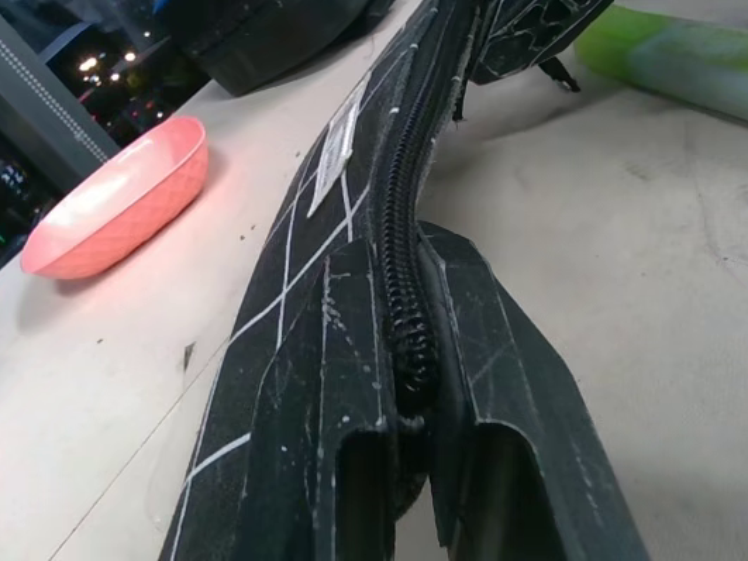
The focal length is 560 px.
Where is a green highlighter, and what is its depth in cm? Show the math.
Position in the image: (695, 61)
Edges: (681, 100), (706, 22)
Span in pixels = sqrt((706 - 681)^2 + (100 - 22)^2) = 82 px
Physical span: about 2.6 cm
Depth = focal length * physical span / span in pixels = 560 * 2.6 / 82 = 17.8 cm
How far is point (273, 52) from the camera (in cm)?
45.5
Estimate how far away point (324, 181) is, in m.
0.171
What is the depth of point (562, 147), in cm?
18.8
